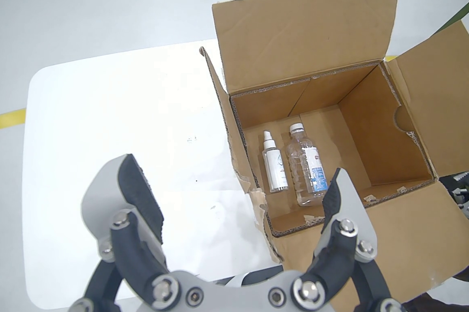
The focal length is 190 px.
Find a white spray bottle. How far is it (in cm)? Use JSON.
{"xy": [275, 163], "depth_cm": 41.6}
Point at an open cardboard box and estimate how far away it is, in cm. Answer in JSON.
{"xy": [410, 236], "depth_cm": 25.6}
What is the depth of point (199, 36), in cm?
125.2
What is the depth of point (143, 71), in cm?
49.6
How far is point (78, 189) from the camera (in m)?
0.424
